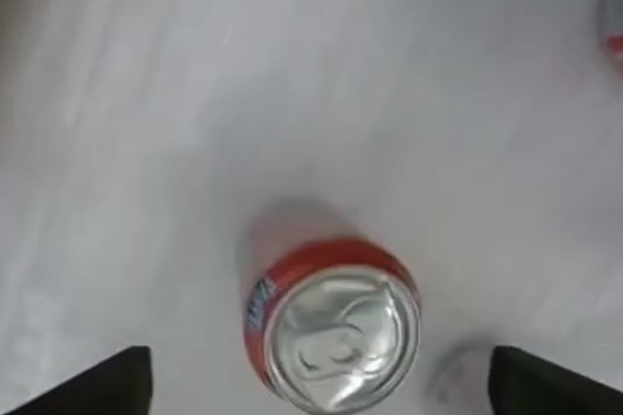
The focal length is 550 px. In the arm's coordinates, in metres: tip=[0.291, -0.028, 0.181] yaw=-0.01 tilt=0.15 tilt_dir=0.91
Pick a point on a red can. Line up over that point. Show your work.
Red can: at (330, 329)
Spot straight below the gripper: (280, 289)
Gap right in the image ≈ 0.014 m
Gap up in the image ≈ -0.011 m
Image right, in the arm's axes = (cos(yaw), sin(yaw)) = (cos(-0.01), sin(-0.01)) = (1.000, -0.010)
Image up, in the arm's axes = (-sin(yaw), cos(yaw)) = (0.010, 1.000)
Move = gap right × image right + gap up × image up = 0.014 × (1.000, -0.010) + (-0.011) × (0.010, 1.000) = (0.014, -0.011) m
Goal = tip + move = (0.291, -0.028) + (0.014, -0.011) = (0.305, -0.039) m
Length of the move = √(0.014² + (-0.011)²) = 0.018 m
Lined up already (within 0.02 m)? 0.018 < 0.02, so yes
